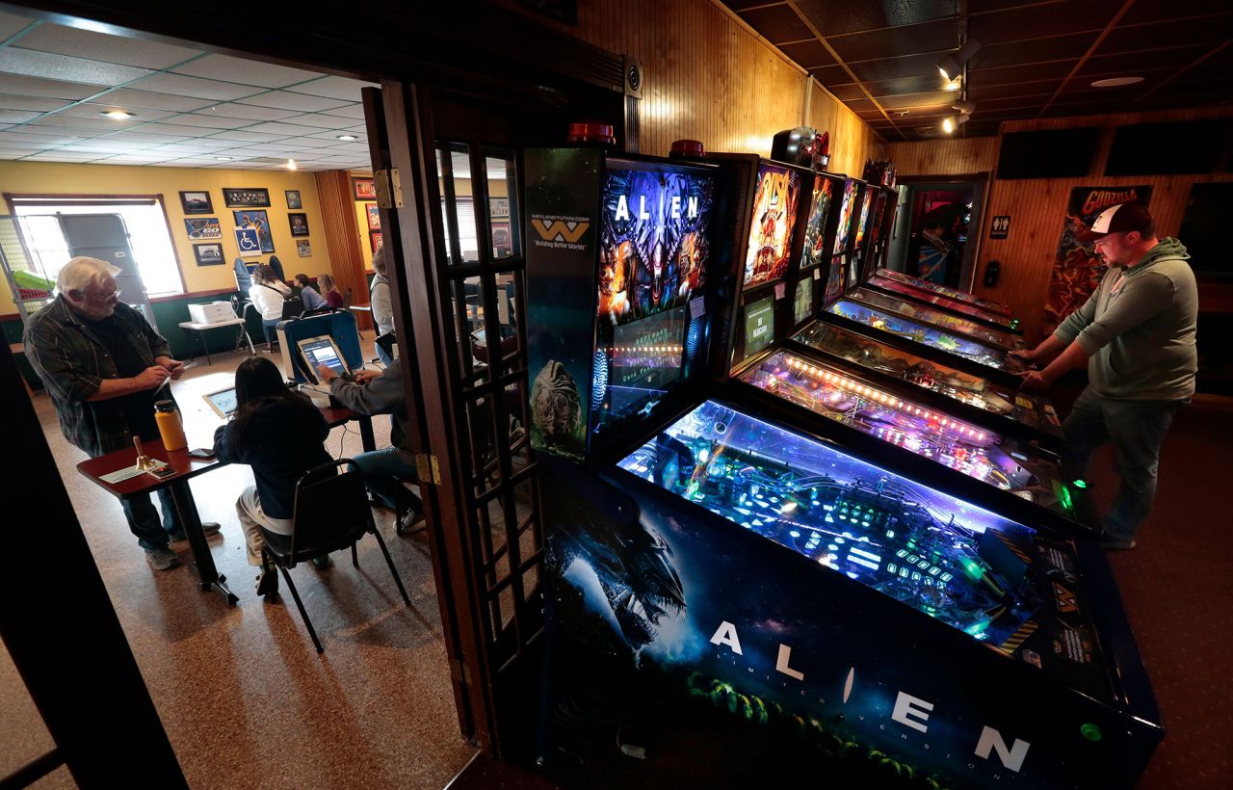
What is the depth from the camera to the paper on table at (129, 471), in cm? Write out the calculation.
Edge pixels: (101, 480), (166, 463)
True size parallel to the image plane ≈ 30.8 cm
Size in pixels = √((166 - 101)² + (480 - 463)²) = 67 px
Focal length ≈ 550 px
Distance from the camera = focal length × true size / size in pixels = 550 × 30.8 / 67 = 252.8 cm
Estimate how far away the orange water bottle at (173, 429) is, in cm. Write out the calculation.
Edge pixels: (163, 400), (177, 452)
True size parallel to the image plane ≈ 26.6 cm
Size in pixels = √((177 - 163)² + (452 - 400)²) = 54 px
Distance from the camera = focal length × true size / size in pixels = 550 × 26.6 / 54 = 270.9 cm
